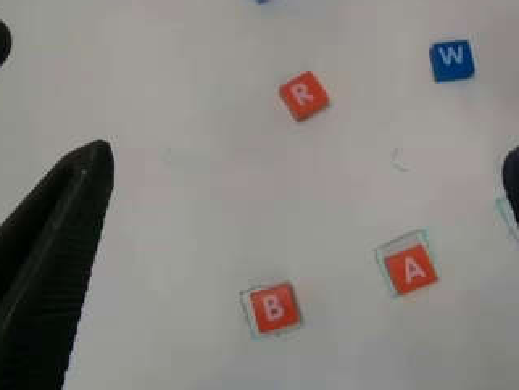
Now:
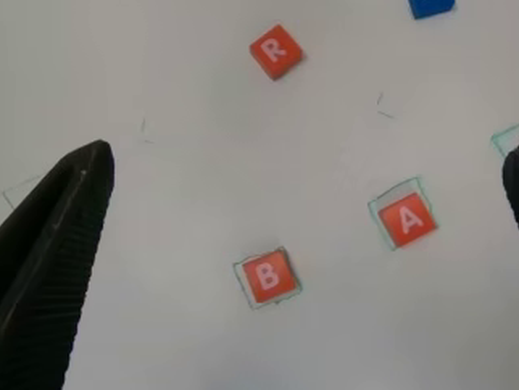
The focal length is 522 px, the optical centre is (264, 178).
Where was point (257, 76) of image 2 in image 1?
[281, 116]
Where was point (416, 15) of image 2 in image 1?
[437, 78]
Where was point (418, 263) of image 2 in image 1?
[416, 312]
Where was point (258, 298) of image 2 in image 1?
[261, 328]
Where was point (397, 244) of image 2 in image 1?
[398, 291]
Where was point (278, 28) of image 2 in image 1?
[308, 74]
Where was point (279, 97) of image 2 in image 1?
[300, 138]
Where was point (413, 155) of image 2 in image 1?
[421, 209]
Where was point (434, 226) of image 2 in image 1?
[435, 278]
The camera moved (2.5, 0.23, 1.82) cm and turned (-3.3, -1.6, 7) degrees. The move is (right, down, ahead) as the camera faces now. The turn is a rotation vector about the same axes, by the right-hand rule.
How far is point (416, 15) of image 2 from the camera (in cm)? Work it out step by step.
In image 1: (437, 78)
Lens distortion: small
Corrected for the turn = (437, 78) rotated by (3.3, 1.6, -7) degrees = (440, 24)
Shift in x = 440 - 416 = 24 px
Pixels from centre = 440 - 264 = 176 px
Depth = (focal length * move right - pixels from centre * move ahead) / shift = (522 * 2.5 - 176 * 1.82) / 24 = (1305 - 320.32) / 24 = 984.68 / 24 = 41.0 cm
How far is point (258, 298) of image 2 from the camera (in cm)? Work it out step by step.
In image 1: (261, 328)
Lens distortion: small
Corrected for the turn = (261, 328) rotated by (3.3, 1.6, -7) degrees = (292, 294)
Shift in x = 292 - 258 = 34 px
Pixels from centre = 292 - 264 = 28 px
Depth = (focal length * move right - pixels from centre * move ahead) / shift = (522 * 2.5 - 28 * 1.82) / 34 = (1305 - 50.96) / 34 = 1254.04 / 34 = 36.9 cm
